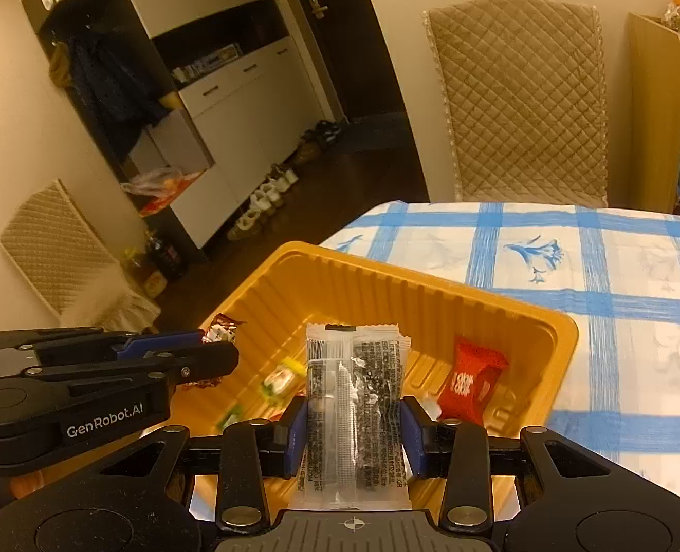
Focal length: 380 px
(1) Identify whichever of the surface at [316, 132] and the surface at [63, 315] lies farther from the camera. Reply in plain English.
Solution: Measured from the camera, the farther of the surface at [316, 132] and the surface at [63, 315] is the surface at [316, 132].
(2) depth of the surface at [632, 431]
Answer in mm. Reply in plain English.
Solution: The z-distance from the camera to the surface at [632, 431] is 188 mm.
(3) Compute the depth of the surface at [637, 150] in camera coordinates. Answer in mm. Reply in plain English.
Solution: The z-distance from the camera to the surface at [637, 150] is 823 mm.
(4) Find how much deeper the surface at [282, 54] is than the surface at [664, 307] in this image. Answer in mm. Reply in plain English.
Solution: Depth-wise, the surface at [282, 54] exceeds the surface at [664, 307] by 2192 mm.
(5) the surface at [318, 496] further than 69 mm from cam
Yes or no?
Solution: yes
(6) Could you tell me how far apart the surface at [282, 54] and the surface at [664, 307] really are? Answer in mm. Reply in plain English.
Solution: The real-world distance between the surface at [282, 54] and the surface at [664, 307] is approximately 2819 mm.
